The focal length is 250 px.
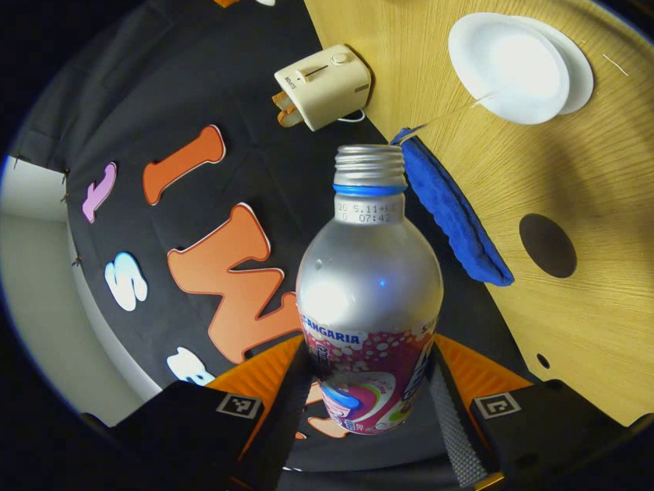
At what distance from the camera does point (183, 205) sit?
0.63 m

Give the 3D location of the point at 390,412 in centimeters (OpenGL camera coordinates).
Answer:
(3.1, -10.9, -10.9)

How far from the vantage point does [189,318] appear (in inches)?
26.11

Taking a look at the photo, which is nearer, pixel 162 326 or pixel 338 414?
pixel 338 414

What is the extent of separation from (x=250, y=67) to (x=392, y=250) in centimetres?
62.8

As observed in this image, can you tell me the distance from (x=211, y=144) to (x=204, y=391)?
2.087 ft

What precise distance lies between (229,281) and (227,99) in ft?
1.73

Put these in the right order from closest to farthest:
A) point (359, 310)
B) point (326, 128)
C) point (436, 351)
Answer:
point (359, 310) < point (436, 351) < point (326, 128)

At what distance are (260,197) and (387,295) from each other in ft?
1.96

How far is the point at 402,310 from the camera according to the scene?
0.276ft

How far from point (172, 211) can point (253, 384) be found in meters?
0.72

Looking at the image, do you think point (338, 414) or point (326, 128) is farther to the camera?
point (326, 128)

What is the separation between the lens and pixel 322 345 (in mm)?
99

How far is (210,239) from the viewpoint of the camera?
0.64m

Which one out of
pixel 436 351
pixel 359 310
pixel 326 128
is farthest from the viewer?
pixel 326 128

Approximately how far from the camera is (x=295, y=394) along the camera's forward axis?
0.10m

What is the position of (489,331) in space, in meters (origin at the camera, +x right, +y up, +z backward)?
(0.450, -0.290, -0.558)

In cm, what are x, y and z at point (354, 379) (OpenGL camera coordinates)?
(1.0, -7.0, -9.9)

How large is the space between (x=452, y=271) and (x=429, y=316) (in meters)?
0.57

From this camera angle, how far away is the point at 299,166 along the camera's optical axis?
23.01 inches

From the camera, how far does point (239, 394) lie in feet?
0.27

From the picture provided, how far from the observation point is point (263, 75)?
0.45 m

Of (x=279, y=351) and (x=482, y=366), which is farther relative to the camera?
(x=279, y=351)
